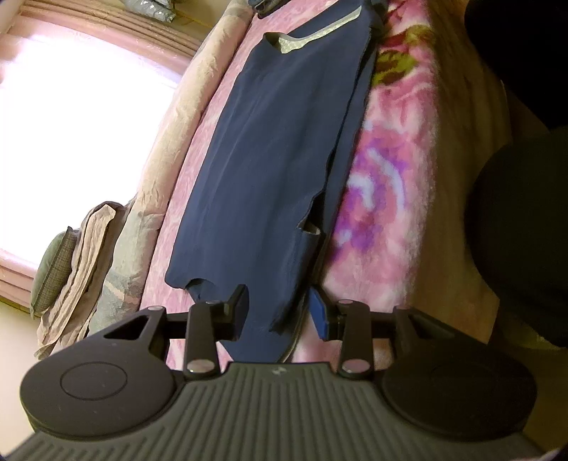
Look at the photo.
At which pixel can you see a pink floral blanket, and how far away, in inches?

column 383, row 199, 5.3 in

